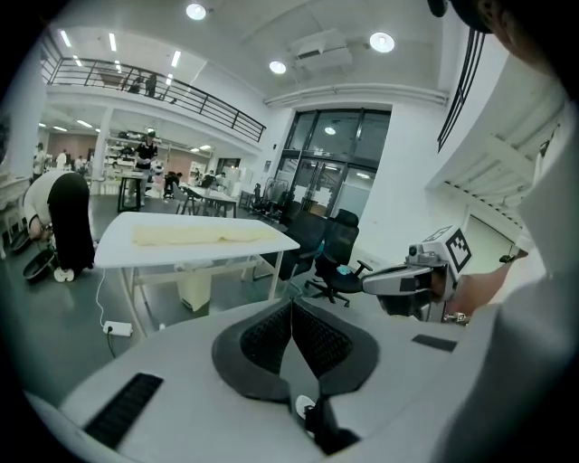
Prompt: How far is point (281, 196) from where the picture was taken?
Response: Around 4.53 metres.

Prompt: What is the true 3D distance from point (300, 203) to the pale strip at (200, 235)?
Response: Around 4.11 metres.

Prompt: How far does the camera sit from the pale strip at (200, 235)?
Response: Around 0.67 metres.

